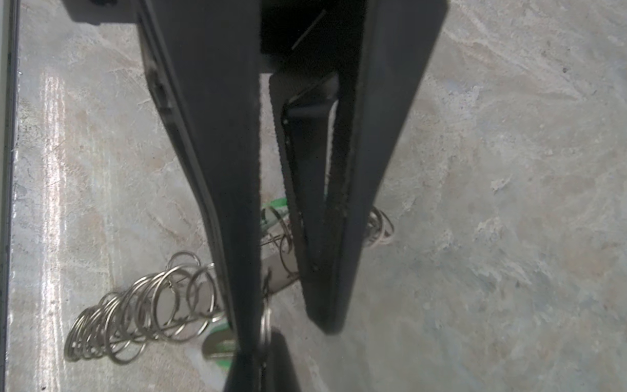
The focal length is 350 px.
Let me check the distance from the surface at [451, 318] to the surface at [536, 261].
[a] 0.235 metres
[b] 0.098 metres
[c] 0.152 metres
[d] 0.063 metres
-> [b] 0.098 metres
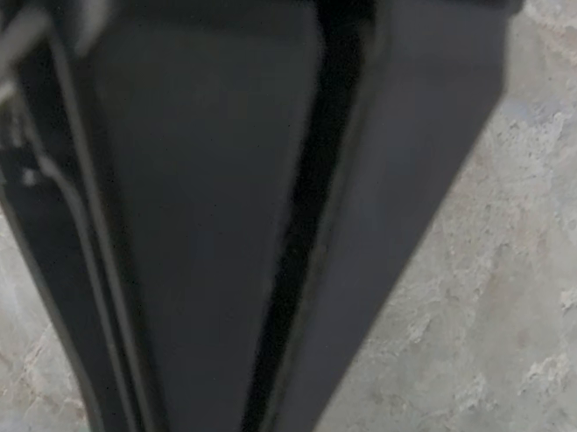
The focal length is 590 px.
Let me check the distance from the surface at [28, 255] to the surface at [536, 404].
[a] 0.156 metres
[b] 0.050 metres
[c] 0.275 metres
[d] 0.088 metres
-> [c] 0.275 metres
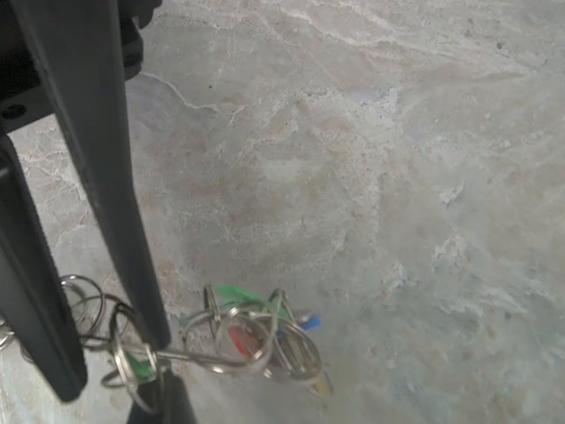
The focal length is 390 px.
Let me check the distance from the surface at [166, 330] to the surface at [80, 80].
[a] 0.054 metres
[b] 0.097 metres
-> [a] 0.054 metres
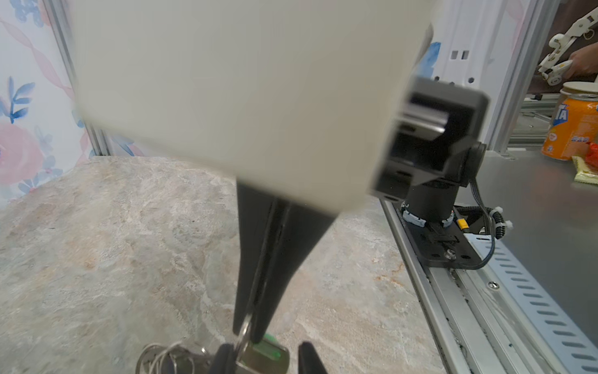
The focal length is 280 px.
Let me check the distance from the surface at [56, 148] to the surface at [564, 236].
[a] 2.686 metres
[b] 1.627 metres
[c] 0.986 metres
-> [c] 0.986 metres
